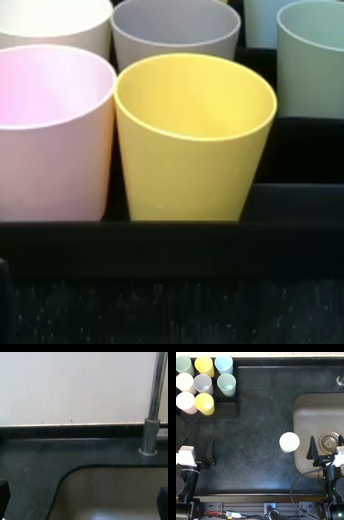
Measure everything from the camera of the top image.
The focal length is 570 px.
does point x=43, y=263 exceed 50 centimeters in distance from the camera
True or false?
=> False.
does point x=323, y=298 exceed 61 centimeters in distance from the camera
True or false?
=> False.
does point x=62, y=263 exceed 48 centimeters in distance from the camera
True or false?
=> False.
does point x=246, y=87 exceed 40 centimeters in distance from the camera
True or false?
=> False.
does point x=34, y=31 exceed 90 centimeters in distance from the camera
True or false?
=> False.
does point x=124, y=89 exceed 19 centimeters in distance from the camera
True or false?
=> True.
